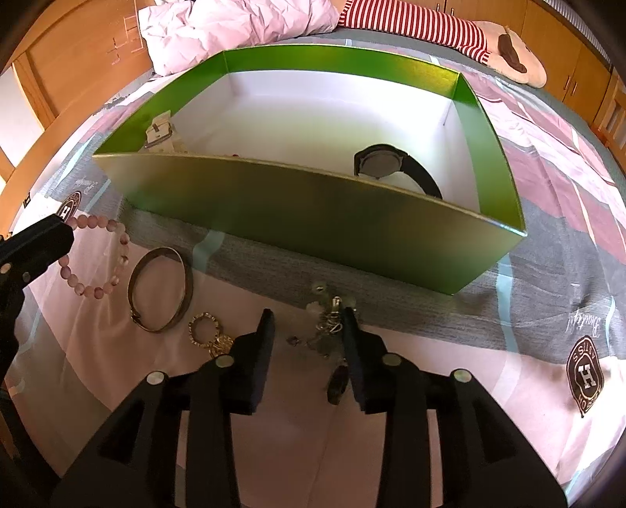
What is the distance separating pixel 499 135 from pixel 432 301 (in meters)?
0.273

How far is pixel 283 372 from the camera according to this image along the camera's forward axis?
11.7 cm

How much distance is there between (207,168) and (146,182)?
6.9 centimetres

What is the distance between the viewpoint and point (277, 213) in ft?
0.383

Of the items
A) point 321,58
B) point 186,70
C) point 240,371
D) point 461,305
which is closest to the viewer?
point 240,371

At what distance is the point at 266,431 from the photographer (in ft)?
0.331

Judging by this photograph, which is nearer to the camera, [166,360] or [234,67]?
[166,360]

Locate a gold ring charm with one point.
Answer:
(205,328)

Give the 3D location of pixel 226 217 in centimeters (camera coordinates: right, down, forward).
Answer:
(-4.9, -2.2, 13.8)

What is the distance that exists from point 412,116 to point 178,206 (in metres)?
0.246

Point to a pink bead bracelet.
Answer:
(98, 258)

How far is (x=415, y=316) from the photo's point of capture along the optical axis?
12.6 centimetres

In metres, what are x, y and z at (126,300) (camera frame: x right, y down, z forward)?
(-0.135, 0.034, 0.139)

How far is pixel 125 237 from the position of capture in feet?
0.344

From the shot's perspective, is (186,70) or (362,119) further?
(186,70)

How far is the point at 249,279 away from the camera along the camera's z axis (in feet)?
0.468

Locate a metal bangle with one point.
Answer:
(160, 289)

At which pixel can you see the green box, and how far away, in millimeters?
[313, 211], 106 millimeters

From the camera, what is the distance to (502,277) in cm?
13.1

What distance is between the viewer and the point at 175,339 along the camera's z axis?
12.6 centimetres

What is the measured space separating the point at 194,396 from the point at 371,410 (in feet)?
0.181

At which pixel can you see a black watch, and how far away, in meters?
[395, 168], 0.162 meters
